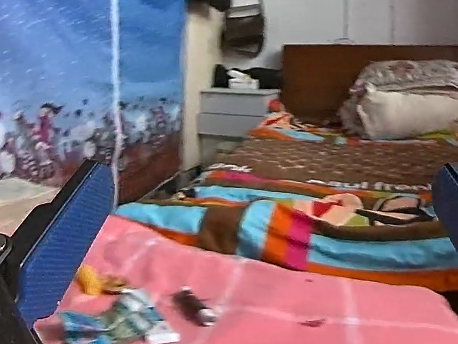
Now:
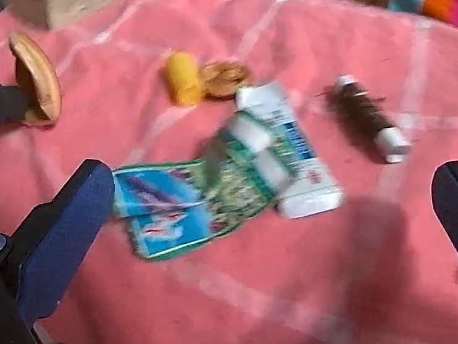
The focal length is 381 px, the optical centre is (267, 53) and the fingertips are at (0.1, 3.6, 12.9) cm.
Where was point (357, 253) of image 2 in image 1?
out of view
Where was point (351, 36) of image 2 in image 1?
[191, 267]
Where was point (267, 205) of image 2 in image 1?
[140, 338]
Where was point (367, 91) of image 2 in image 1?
[197, 294]
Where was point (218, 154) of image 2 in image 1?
[114, 311]
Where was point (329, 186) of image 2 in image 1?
[172, 332]
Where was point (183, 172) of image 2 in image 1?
[95, 318]
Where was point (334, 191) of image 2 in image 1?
[175, 334]
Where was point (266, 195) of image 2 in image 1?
[139, 333]
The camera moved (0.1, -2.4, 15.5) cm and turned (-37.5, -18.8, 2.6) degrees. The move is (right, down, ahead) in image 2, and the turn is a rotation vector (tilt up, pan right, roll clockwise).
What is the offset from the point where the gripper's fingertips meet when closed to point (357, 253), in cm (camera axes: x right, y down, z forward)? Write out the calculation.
Same point in image 1: out of view, so can't triangulate
Depth ≈ 11.0 cm
Right of the camera ≈ 3.0 cm
Down from the camera ≈ 6.6 cm
Offset = (right, down, depth) - fingertips = (3.0, 6.6, 11.0) - (0.1, 3.6, 12.9) = (2.9, 3.0, -1.9) cm
Would the fingertips close on that exact spot? no
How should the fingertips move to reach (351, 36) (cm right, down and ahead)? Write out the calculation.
Same point in image 1: (191, 267)
Lens distortion: too large to triangulate
Depth ≈ 23.1 cm
Right of the camera = (x - centre x) · depth / focal length = (351 - 267) · 23.1 / 381 = 5.1 cm
Down from the camera = (y - centre y) · depth / focal length = (36 - 53) · 23.1 / 381 = -1.0 cm
Offset = (right, down, depth) - fingertips = (5.1, -1.0, 23.1) - (0.1, 3.6, 12.9) = (5.0, -4.6, 10.2) cm
Would the fingertips close on that exact spot? no
